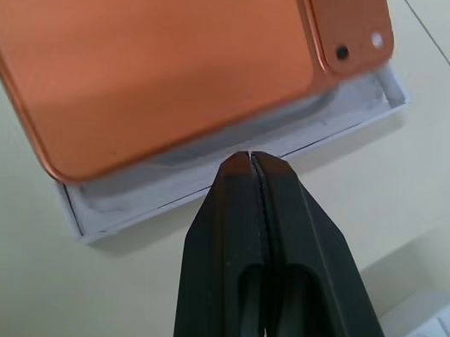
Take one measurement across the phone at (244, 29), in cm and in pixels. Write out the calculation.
Physical size ≈ 15.5 cm
Edges: (3, 81), (384, 0)
Apparent size = √((384 − 3)² + (81 − 0)²) = 390 px
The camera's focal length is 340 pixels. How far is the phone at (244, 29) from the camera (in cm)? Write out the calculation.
Distance = focal length × physical size / apparent size = 340 × 15.5 / 390 = 13.5 cm
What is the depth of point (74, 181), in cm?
12.1
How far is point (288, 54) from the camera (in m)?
0.14
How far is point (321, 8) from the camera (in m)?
0.14
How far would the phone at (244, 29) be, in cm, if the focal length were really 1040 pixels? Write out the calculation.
Distance = focal length × physical size / apparent size = 1040 × 15.5 / 390 = 41.3 cm
